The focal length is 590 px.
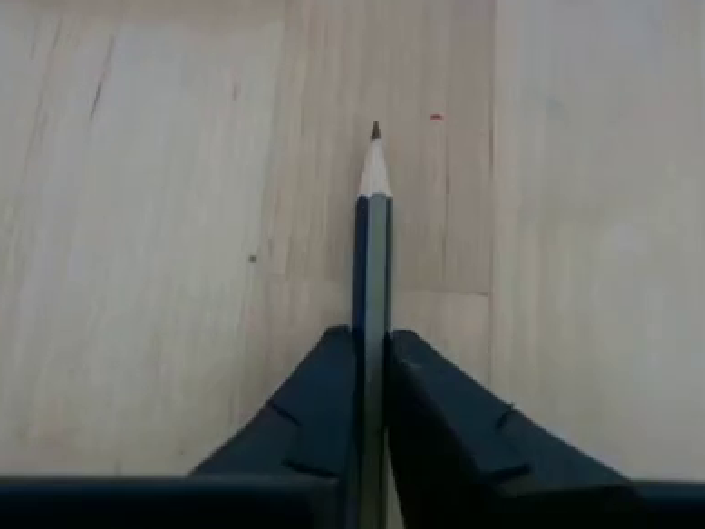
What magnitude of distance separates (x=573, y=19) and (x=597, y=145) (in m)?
0.024

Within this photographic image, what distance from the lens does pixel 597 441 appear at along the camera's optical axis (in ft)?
0.298

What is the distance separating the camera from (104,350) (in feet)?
0.279

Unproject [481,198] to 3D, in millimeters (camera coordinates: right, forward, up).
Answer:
(20, 95, 11)

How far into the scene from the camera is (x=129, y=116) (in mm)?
91

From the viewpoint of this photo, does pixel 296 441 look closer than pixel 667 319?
Yes

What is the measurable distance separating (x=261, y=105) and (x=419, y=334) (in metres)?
0.044

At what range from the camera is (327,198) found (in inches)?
3.65

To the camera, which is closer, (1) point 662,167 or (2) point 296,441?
(2) point 296,441

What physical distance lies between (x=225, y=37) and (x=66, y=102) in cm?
2.8

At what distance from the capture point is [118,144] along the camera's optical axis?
3.56 inches

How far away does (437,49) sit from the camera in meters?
0.099

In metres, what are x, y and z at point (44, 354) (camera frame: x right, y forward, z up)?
(-0.046, 0.084, -0.013)

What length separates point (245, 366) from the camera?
0.288 ft

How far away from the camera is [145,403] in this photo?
0.085m

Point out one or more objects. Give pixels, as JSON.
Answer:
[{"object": "pencil", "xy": [374, 243]}]
